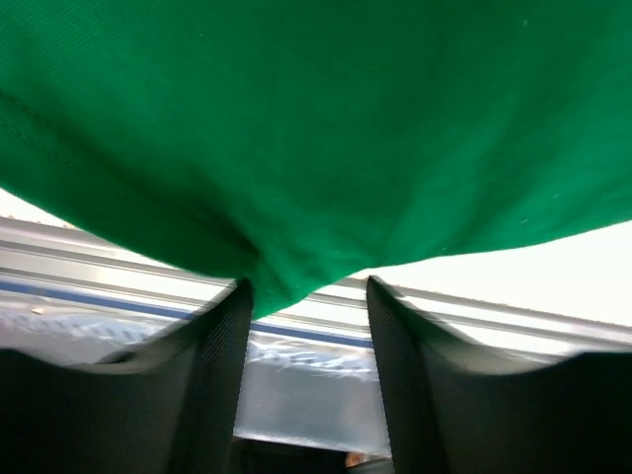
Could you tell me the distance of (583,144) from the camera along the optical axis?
9.4 cm

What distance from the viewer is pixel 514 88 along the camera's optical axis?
85 mm

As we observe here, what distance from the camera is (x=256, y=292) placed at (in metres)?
0.161

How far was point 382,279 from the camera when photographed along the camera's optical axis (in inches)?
6.67

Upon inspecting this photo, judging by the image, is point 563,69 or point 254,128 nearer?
point 563,69

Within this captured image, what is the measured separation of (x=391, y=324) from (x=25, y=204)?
147mm

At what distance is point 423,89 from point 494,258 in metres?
0.083

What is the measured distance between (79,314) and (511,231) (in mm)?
244

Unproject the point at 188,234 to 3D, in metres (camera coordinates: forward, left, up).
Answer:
(0.137, 0.046, 0.002)

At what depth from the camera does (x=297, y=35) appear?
0.081 m

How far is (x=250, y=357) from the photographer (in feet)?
0.891

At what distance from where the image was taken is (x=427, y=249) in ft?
0.452

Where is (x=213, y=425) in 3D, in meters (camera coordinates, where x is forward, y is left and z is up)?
(0.085, 0.023, -0.041)

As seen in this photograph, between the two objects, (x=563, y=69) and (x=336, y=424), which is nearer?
(x=563, y=69)

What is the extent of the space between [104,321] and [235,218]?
0.165 metres

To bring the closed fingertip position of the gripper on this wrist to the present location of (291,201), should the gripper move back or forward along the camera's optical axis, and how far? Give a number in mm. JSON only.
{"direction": "back", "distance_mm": 26}

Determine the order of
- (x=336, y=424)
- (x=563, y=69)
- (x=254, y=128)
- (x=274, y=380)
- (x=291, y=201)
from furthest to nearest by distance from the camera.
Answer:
(x=336, y=424) → (x=274, y=380) → (x=291, y=201) → (x=254, y=128) → (x=563, y=69)

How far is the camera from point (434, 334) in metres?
0.091

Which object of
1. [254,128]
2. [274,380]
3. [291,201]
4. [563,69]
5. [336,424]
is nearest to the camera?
[563,69]

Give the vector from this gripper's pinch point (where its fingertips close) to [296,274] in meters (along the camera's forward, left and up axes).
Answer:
(0.004, 0.005, 0.004)

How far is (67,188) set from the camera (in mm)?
118

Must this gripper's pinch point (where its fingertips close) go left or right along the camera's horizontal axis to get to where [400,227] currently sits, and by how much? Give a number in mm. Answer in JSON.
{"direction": "right", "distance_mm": 31}

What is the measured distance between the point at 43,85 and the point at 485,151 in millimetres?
114

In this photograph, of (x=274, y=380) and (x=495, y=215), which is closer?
(x=495, y=215)

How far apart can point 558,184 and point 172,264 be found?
125mm

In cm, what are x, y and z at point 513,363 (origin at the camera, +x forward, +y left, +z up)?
(6.6, -3.4, -2.1)

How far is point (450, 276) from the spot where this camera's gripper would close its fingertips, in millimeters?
60
